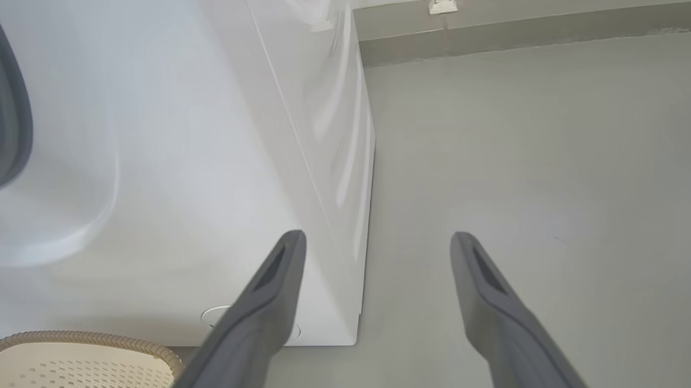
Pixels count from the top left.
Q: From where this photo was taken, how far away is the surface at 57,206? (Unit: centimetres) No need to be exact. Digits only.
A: 32
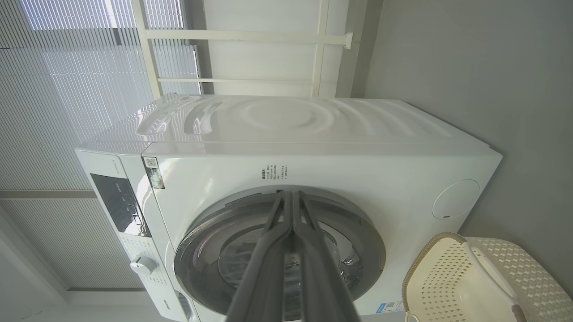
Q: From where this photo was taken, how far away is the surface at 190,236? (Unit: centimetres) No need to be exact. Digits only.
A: 41
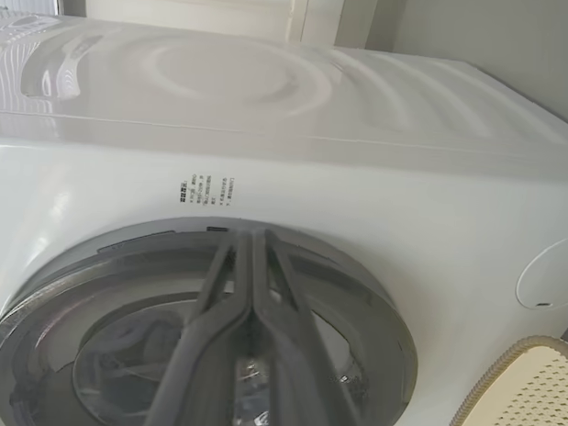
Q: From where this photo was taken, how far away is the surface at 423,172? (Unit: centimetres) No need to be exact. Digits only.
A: 42
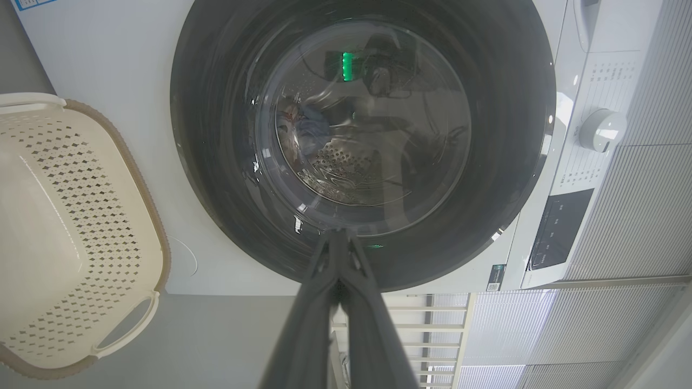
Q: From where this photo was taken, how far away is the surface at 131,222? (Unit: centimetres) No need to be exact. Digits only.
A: 40
